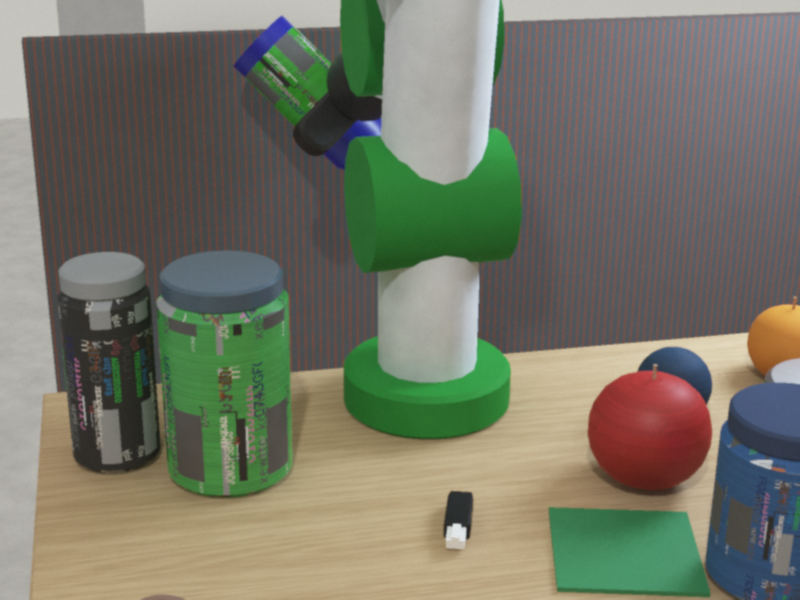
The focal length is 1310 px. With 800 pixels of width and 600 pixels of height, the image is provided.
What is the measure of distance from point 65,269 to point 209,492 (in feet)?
0.574

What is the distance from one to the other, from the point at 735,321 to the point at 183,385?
86.3cm

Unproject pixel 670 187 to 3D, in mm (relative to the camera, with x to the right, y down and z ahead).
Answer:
(297, -124, 1437)

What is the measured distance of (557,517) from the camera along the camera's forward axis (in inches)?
33.39

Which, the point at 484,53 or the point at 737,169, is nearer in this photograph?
the point at 484,53

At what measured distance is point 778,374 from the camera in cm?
97.6

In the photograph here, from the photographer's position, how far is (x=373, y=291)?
4.616ft

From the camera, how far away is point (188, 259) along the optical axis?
34.18 inches

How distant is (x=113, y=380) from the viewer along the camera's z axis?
0.868 metres

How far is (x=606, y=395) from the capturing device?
2.869 feet

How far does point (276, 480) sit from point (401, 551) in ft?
0.366

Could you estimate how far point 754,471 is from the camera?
73.3cm

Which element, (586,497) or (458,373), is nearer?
(586,497)

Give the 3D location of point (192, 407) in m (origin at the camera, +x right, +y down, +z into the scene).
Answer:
(-0.134, 0.069, 0.844)

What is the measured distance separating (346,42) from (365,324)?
0.455 metres

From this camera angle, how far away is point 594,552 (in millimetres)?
811
